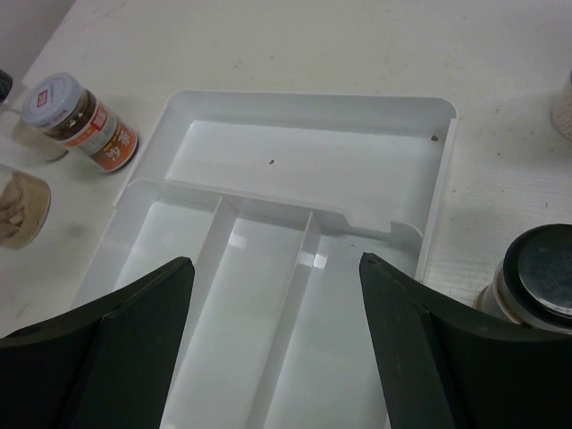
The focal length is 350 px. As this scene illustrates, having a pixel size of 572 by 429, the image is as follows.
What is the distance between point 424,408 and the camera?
0.267 feet

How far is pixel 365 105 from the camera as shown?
0.922ft

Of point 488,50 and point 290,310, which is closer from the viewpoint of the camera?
point 290,310

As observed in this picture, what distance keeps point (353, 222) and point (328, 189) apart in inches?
1.91

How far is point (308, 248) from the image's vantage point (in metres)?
0.262

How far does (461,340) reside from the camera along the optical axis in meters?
0.063

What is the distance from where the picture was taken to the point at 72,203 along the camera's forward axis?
0.401 m

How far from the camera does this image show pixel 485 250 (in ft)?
0.781

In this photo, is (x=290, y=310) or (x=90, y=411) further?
(x=290, y=310)

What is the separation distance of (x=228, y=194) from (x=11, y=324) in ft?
0.915

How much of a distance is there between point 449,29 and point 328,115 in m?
0.145

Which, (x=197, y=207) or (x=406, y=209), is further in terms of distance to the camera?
(x=197, y=207)

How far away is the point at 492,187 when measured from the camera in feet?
0.834

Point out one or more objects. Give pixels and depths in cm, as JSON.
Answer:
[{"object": "dark-capped jar", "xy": [538, 278], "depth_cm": 13.2}]

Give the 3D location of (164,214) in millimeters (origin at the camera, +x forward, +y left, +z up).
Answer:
(343, 121, 3)

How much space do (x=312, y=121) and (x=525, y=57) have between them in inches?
7.21

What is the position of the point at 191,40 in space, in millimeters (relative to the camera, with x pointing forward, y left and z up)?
(454, 125, 231)

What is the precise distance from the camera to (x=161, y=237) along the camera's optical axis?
333 mm
